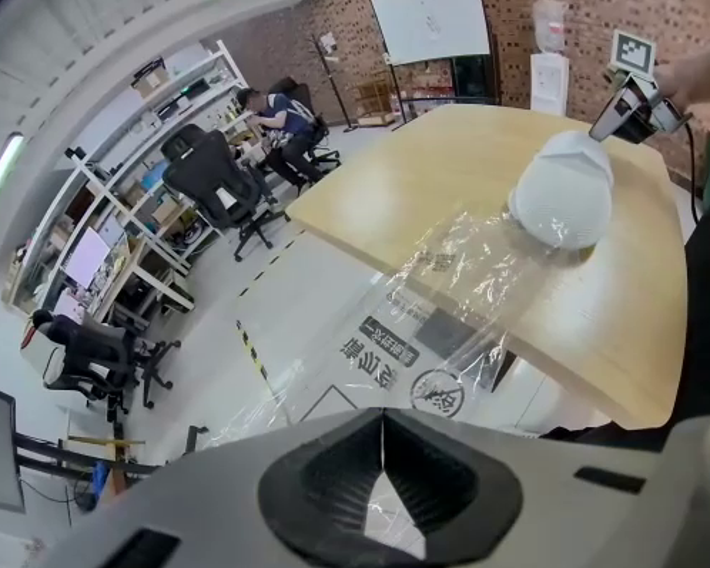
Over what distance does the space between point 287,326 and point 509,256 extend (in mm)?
1259

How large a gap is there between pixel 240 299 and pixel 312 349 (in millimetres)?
886

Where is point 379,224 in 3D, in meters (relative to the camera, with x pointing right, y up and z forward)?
(0.033, 0.081, 0.284)

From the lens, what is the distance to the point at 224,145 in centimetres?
130.5

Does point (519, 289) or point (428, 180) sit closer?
point (519, 289)

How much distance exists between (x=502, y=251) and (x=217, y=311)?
6.556 ft

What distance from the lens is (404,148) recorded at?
15.94 inches

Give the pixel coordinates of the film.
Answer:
(442,312)

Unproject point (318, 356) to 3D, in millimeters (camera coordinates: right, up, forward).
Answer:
(-194, -375, 1075)

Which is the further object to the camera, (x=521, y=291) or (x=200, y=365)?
(x=200, y=365)

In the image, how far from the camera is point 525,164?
25.6 cm

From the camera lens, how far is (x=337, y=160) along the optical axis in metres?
2.389

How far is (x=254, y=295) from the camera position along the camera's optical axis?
5.169ft

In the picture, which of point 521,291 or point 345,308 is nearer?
point 521,291

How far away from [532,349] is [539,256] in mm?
94

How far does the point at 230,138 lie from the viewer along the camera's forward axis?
8.911 feet

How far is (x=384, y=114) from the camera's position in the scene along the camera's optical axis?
2.800 meters

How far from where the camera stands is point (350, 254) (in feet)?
1.006
